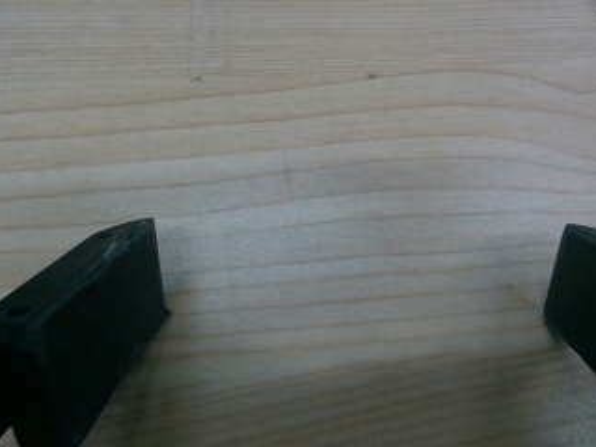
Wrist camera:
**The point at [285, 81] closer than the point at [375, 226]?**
Nope.

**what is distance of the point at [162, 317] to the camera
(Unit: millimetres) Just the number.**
95

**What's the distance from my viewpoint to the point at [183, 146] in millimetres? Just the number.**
120

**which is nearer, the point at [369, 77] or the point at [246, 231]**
point at [246, 231]

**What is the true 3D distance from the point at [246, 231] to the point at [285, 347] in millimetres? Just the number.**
32

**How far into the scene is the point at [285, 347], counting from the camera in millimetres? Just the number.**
95

